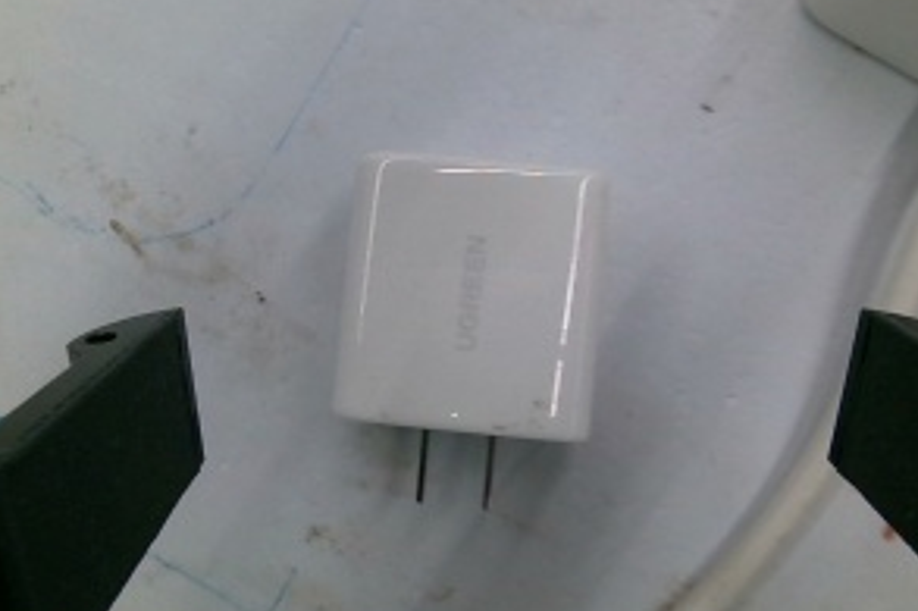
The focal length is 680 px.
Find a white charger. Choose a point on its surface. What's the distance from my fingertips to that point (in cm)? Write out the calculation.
Where the fingertips would meet: pixel (512, 371), depth ≈ 11.4 cm
White charger: pixel (474, 249), depth ≈ 12.2 cm
Forward = object depth − fingertip depth = 12.2 − 11.4 = 0.8 cm
Right of the fingertips ≈ -0.6 cm
Down from the fingertips ≈ -2.1 cm
Distance = √(forward² + right² + down²) = √(0.8² + (-0.6)² + (-2.1)²) = 2.3 cm
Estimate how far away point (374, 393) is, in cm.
12.3
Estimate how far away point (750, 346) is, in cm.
14.5
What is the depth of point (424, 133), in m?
0.15
